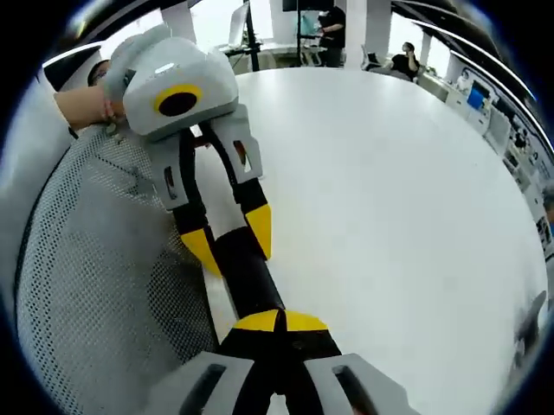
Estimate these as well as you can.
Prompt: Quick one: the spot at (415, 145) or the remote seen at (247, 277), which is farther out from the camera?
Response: the spot at (415, 145)

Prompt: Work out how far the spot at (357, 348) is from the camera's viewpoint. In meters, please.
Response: 0.118 m

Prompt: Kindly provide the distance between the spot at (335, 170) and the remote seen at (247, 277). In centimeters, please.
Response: 16.8 cm

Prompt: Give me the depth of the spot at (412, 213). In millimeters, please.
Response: 183 mm

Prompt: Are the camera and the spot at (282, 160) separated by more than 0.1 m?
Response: yes

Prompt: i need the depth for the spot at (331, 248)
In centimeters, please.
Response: 16.9 cm

